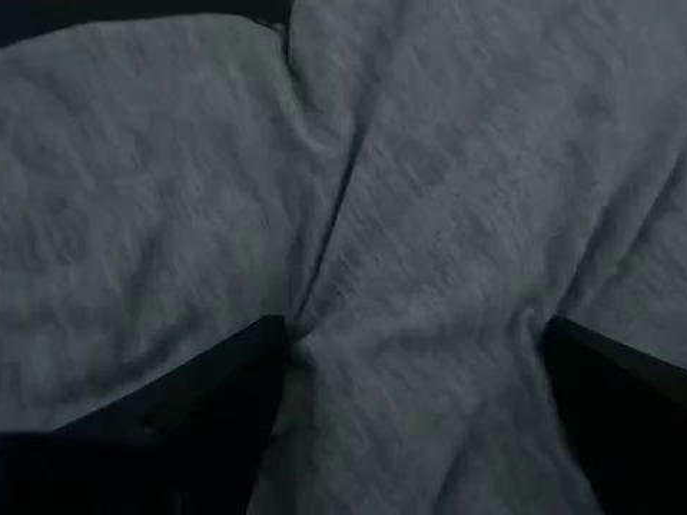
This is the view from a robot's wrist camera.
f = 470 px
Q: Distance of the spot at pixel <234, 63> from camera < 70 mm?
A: no
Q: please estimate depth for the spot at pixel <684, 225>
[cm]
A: 11.3 cm
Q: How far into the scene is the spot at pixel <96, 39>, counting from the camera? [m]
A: 0.125 m
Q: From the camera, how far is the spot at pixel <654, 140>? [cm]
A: 11.8 cm
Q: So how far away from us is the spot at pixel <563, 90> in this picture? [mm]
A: 120 mm
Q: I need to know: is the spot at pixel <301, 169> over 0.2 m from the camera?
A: no
